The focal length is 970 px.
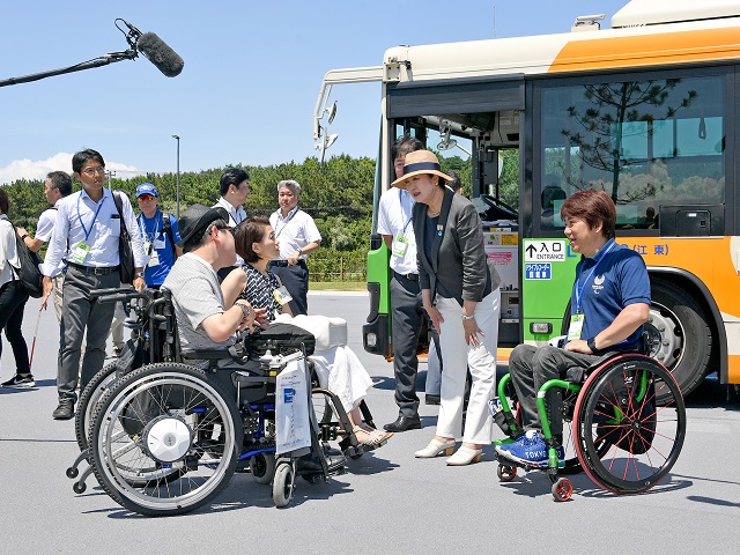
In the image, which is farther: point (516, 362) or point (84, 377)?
point (84, 377)

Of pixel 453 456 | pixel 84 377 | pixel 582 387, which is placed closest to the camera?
pixel 582 387

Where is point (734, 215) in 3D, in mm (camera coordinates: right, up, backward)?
(2773, 470, -7338)

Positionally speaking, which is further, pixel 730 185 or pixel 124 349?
pixel 730 185

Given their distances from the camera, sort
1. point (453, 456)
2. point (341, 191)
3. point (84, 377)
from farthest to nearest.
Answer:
point (341, 191) > point (84, 377) > point (453, 456)

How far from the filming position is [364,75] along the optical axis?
28.3 ft

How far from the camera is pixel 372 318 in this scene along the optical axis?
8.46m

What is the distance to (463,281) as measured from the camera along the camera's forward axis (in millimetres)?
5838

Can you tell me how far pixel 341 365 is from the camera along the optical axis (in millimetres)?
5584

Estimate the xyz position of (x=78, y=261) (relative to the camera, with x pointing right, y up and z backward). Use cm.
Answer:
(-218, 12, -728)

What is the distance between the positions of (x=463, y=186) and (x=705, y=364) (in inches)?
127

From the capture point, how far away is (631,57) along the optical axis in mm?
7689

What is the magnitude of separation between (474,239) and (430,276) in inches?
16.7

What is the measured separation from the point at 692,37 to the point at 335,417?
13.8 ft

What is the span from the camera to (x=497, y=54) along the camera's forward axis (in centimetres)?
811

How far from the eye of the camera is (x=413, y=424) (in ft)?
22.7

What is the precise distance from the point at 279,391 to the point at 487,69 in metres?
4.26

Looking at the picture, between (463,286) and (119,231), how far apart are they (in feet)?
9.86

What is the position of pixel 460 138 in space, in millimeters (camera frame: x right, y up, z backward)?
(907, 1393, -9678)

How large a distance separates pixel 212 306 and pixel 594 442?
2124 millimetres

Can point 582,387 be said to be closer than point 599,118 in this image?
Yes

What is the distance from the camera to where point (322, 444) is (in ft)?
18.8

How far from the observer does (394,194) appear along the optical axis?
733 centimetres
